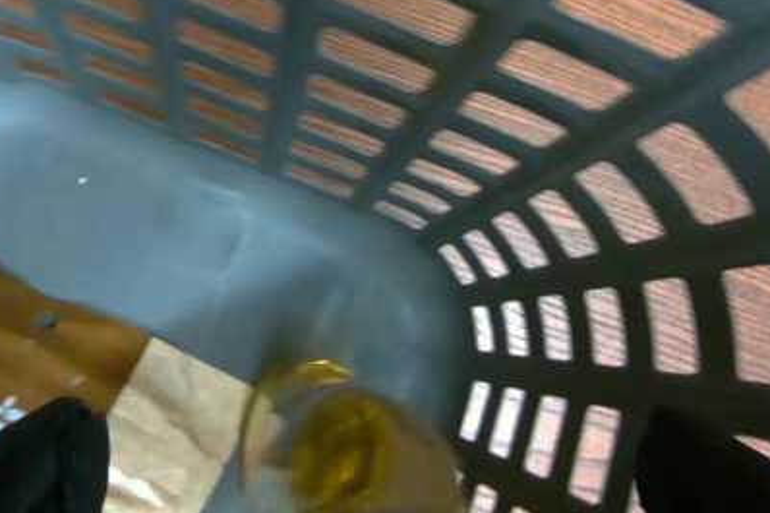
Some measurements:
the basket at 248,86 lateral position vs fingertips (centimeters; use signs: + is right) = -2.9
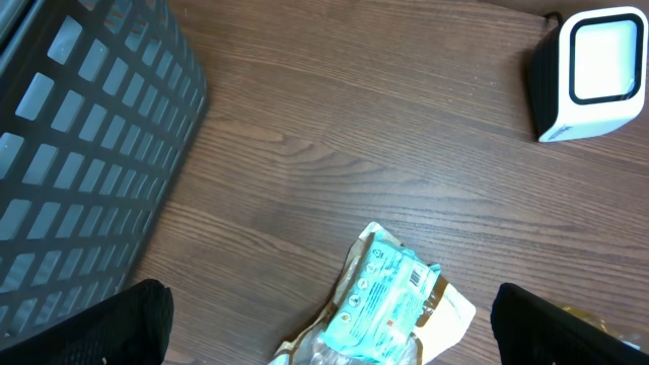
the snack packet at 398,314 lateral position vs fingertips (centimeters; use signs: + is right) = 7.3
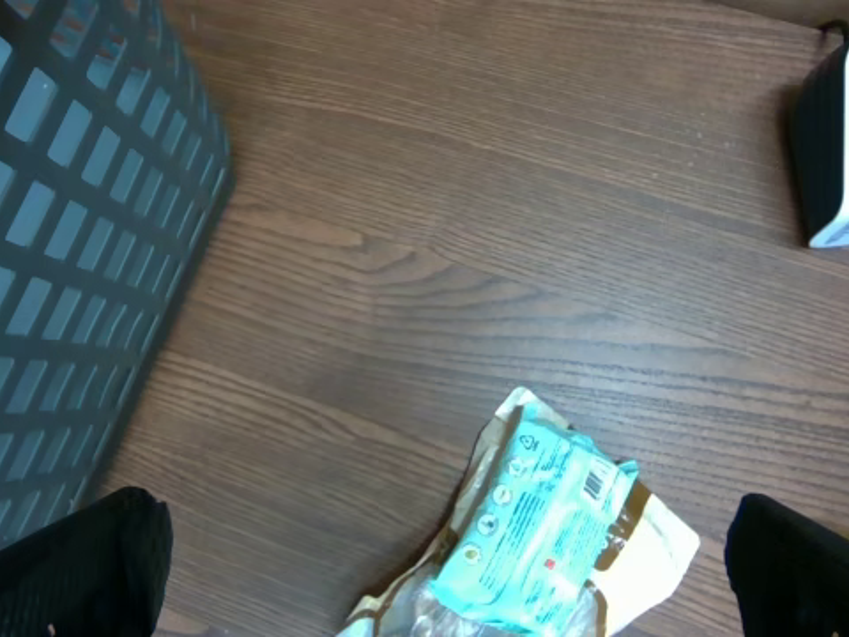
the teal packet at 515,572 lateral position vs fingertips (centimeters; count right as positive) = 4.5
